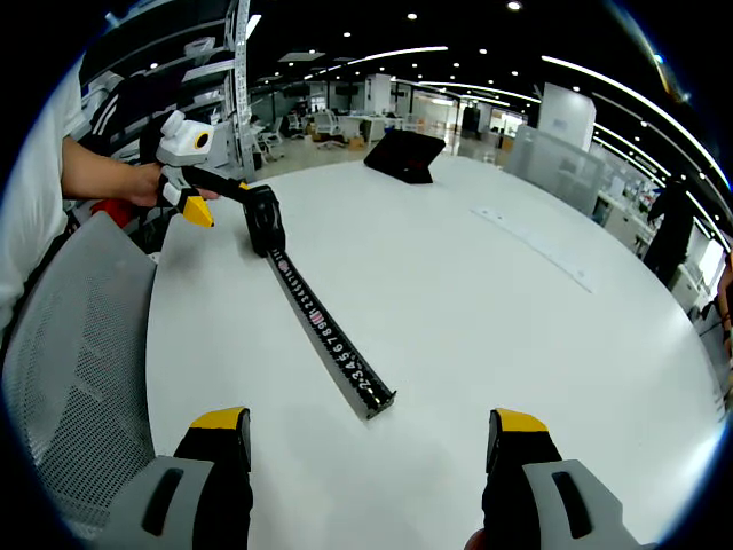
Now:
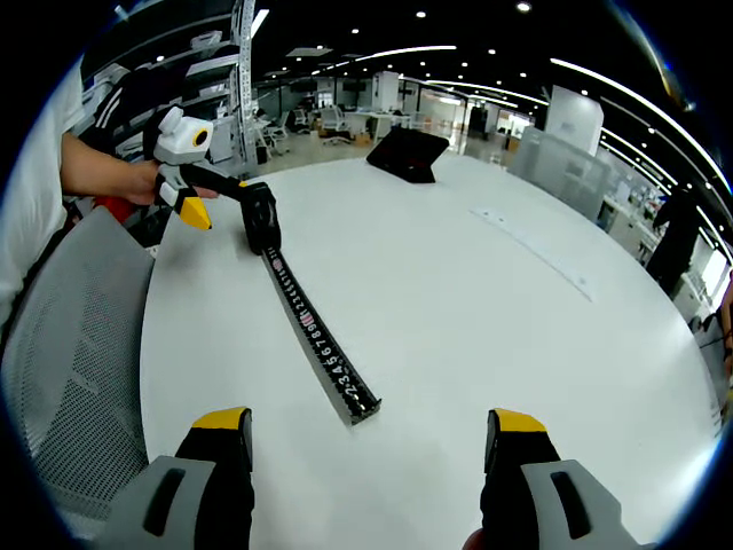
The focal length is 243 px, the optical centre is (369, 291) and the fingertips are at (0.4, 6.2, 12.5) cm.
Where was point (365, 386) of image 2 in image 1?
[379, 380]
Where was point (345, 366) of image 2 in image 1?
[358, 361]
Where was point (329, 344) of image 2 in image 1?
[340, 341]
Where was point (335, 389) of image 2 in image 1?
[348, 383]
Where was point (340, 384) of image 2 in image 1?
[354, 379]
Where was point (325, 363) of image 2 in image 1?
[338, 359]
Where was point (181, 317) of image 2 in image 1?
[185, 317]
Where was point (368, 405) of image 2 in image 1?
[383, 398]
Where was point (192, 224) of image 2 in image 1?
[195, 221]
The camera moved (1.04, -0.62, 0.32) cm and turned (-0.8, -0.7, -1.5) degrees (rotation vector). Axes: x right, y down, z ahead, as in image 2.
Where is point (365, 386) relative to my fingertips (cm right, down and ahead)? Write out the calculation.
Match in image 1: (379, 380)
Lens distortion: small
Corrected for the turn = (379, 380) rotated by (0.8, 0.7, 1.5) degrees = (380, 376)
Shift in x = 380 - 365 = 15 px
Pixels from centre = 380 - 369 = 11 px
Depth = (focal length * move right - pixels from centre * move ahead) / shift = (243 * 1.04 - 11 * 0.32) / 15 = (252.72 - 3.52) / 15 = 249.2 / 15 = 16.6 cm
Right of the camera ~ -0.3 cm
Down from the camera ~ 6.8 cm
Offset = (right, down, depth) - fingertips = (-0.3, 6.8, 16.6) - (0.4, 6.2, 12.5) = (-0.7, 0.6, 4.1) cm
Is that point where the fingertips would close? no
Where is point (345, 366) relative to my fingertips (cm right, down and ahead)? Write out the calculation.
Match in image 1: (358, 361)
Lens distortion: too large to triangulate
Depth by eye ~ 18.3 cm
Right of the camera ~ -1.9 cm
Down from the camera ~ 5.8 cm
Offset = (right, down, depth) - fingertips = (-1.9, 5.8, 18.3) - (0.4, 6.2, 12.5) = (-2.3, -0.4, 5.8) cm
Is that point where the fingertips would close? no
